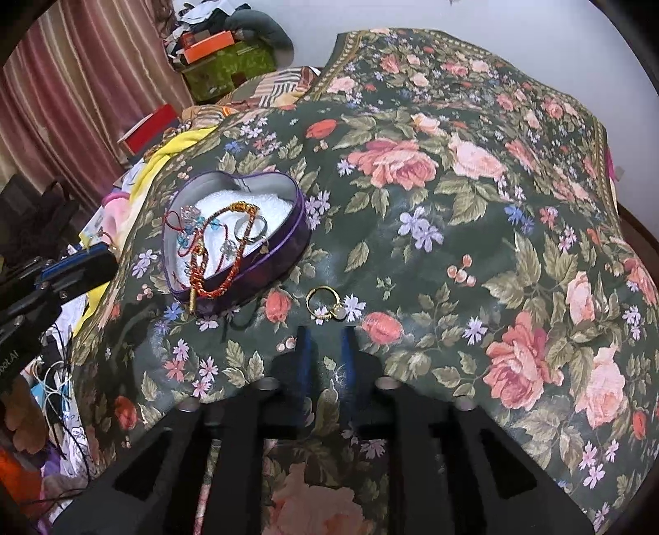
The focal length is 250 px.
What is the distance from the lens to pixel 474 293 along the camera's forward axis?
12.8cm

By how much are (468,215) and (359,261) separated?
0.074m

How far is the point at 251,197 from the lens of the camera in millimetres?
167

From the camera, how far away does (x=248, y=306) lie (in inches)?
5.95

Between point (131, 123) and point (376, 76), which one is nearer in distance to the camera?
point (376, 76)

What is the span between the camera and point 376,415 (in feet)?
0.219

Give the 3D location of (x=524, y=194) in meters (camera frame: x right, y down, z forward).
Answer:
(0.160, -0.061, 0.146)

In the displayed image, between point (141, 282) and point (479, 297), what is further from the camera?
point (141, 282)

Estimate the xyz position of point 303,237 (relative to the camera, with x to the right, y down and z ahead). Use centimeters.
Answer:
(-1.1, -2.2, 16.0)

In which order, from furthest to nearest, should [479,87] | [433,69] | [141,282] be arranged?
[433,69]
[479,87]
[141,282]

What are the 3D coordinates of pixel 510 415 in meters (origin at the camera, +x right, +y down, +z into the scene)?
(0.105, 0.080, 0.095)

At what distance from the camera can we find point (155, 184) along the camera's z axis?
0.246 metres

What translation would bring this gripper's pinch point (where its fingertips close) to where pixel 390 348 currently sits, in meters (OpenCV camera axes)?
(0.037, 0.006, 0.003)

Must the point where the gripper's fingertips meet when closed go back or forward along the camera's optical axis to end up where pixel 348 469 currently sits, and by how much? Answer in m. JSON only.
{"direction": "back", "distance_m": 0.030}

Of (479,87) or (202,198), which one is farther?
(479,87)

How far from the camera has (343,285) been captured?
152 millimetres

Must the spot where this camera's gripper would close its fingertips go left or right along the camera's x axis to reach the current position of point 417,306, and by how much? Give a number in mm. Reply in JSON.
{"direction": "right", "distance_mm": 54}

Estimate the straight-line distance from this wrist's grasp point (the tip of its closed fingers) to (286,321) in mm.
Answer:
27

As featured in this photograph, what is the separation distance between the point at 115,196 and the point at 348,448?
70.2 centimetres

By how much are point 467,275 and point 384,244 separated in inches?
2.10

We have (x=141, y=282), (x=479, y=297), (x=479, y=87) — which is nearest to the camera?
(x=479, y=297)

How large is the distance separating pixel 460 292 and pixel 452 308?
0.034ft

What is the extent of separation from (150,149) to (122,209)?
379 millimetres

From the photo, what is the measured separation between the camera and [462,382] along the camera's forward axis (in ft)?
0.379

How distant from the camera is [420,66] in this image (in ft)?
1.288

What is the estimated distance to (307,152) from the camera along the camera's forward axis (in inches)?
7.67

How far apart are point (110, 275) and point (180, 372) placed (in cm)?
7.2
